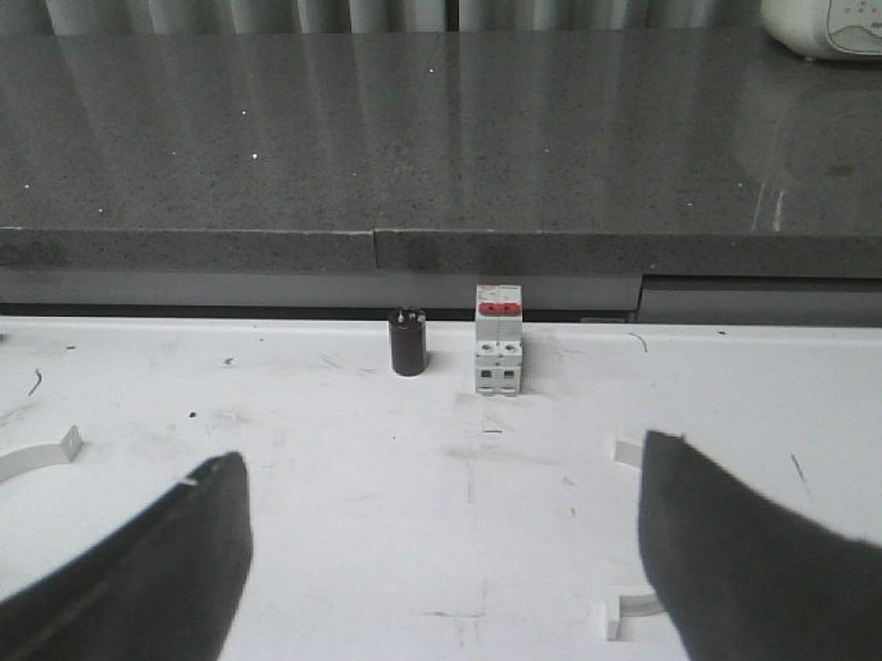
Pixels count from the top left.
range to the black cylinder at (x=405, y=320) from gripper tips (mm) = 415
fingertips to the breaker at (x=498, y=302) along approach axis (mm) = 383
the breaker at (x=498, y=302) left-right offset (mm; count right as positive) = 40
